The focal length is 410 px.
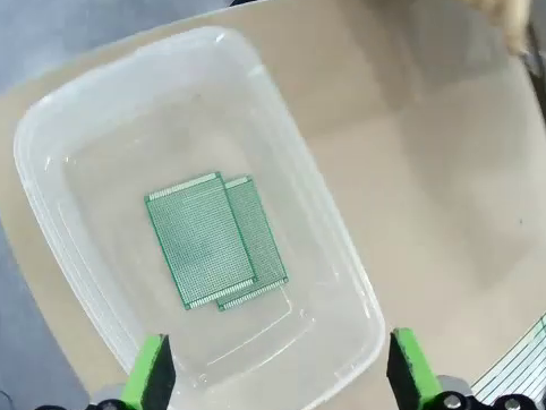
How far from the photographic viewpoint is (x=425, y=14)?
1.665 ft

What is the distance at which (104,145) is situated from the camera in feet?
1.219

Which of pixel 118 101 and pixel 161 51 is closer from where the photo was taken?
pixel 161 51

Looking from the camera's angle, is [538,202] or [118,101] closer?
[118,101]

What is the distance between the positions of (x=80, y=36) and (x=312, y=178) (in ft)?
3.799

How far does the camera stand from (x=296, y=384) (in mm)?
365

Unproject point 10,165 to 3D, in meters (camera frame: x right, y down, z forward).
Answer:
(-0.257, -0.040, 0.342)

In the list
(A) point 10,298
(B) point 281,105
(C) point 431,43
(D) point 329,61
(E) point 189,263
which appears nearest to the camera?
(B) point 281,105

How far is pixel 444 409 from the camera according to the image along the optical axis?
0.089 m

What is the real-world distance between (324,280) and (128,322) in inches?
7.87

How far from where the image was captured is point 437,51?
51.1 cm

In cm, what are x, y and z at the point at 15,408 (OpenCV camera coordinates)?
(-86.1, 66.7, 104.5)

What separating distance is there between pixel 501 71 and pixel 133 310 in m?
0.619

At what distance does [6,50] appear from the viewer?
3.475ft

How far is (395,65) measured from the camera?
485 millimetres

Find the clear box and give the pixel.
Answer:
(110, 154)

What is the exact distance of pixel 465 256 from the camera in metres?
0.518

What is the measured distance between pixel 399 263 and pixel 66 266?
0.371 metres
